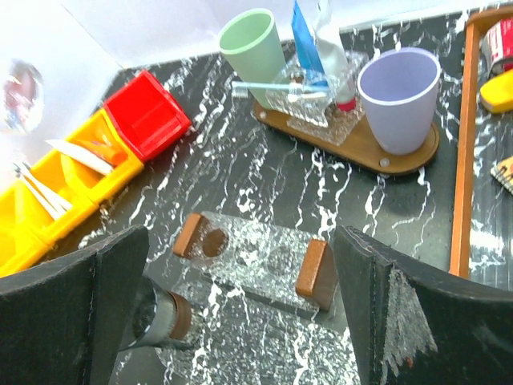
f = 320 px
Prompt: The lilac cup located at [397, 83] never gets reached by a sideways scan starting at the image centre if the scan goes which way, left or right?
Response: left

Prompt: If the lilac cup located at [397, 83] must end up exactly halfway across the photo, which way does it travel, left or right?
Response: left

